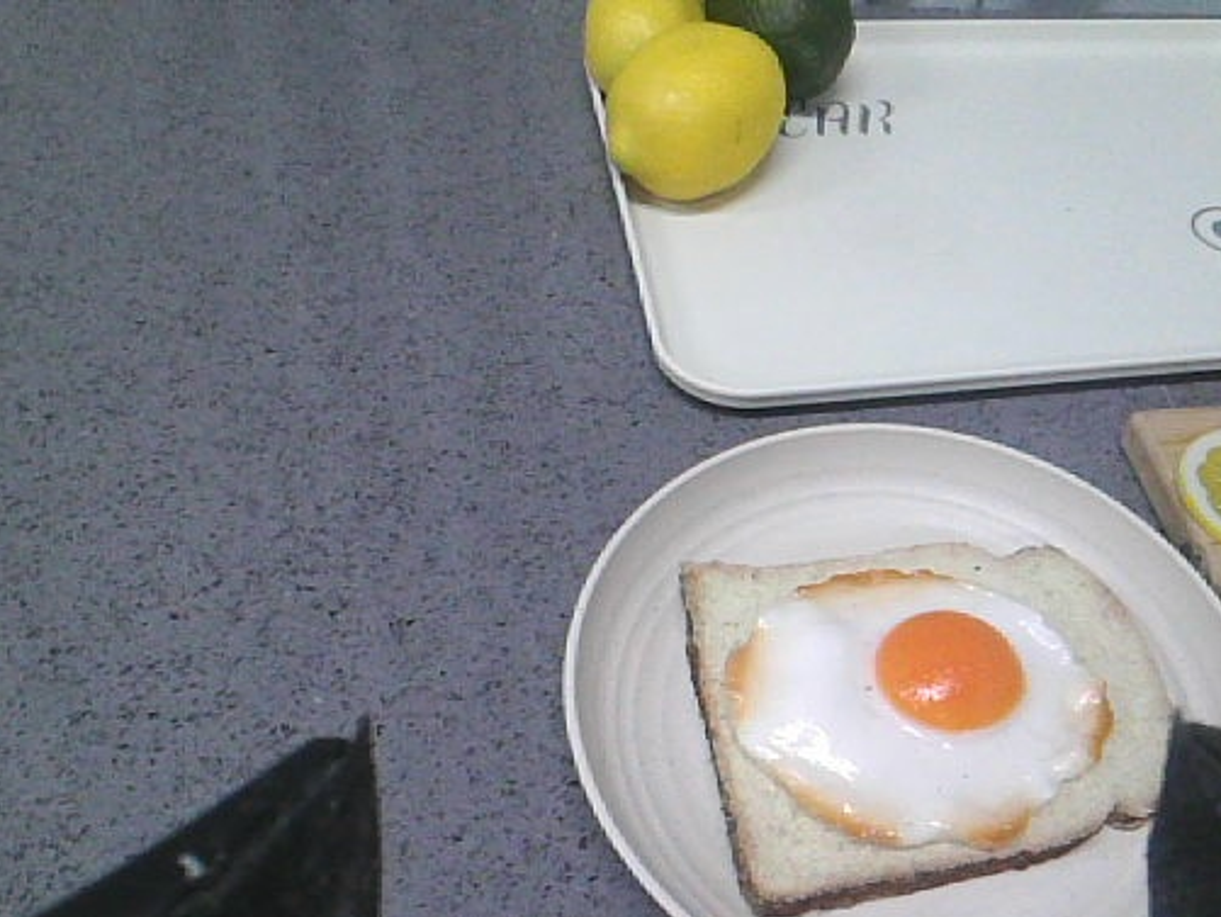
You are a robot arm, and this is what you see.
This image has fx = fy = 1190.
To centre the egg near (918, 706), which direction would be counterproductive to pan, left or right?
Left.
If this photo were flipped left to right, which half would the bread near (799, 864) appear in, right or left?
Left.
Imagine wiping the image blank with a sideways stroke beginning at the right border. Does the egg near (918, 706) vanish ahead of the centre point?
Yes.
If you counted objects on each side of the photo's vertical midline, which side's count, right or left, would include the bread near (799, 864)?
Right.
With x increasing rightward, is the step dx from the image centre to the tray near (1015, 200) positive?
Yes.
